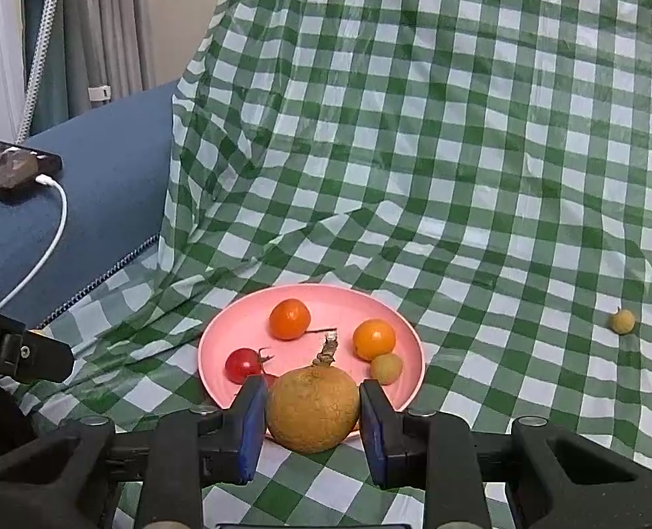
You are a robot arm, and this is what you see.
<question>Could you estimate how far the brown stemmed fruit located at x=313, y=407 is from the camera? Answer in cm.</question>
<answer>About 13.3 cm</answer>
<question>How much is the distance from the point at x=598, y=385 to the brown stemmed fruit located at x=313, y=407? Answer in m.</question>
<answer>About 0.407 m</answer>
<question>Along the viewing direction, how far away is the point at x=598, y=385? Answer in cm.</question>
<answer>About 42.7 cm</answer>
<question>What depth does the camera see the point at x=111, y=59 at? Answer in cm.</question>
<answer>About 100.2 cm</answer>
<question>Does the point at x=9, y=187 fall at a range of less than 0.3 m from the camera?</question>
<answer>No</answer>
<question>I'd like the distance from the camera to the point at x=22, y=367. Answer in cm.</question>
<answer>About 13.7 cm</answer>
